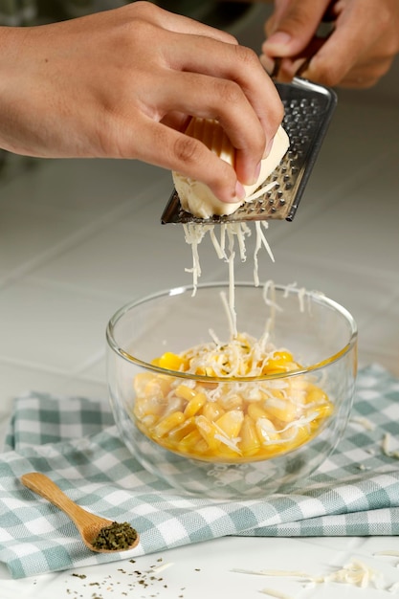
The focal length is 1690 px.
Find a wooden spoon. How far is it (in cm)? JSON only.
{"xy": [72, 511], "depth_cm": 79.7}
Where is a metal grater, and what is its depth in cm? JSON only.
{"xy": [291, 167], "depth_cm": 84.7}
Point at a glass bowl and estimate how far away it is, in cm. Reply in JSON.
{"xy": [232, 385], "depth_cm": 79.4}
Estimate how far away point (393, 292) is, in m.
1.110
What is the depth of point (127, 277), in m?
1.156
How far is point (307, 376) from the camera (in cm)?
80.8
